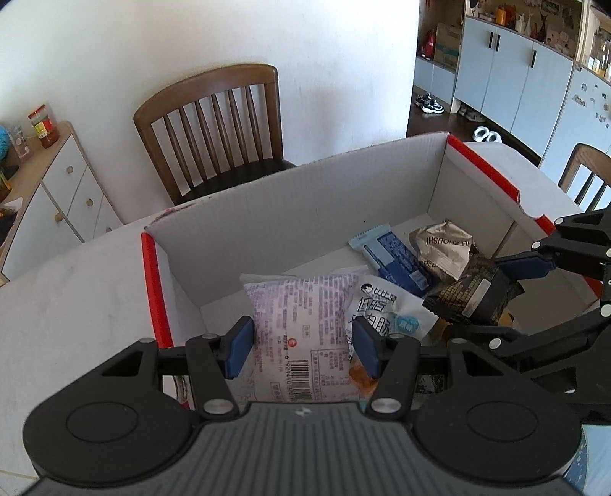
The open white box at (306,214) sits 232 mm from the camera.
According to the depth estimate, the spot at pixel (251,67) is 715 mm from the camera.
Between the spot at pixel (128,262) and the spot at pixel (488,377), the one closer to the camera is the spot at pixel (488,377).
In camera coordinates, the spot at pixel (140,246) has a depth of 313 mm.
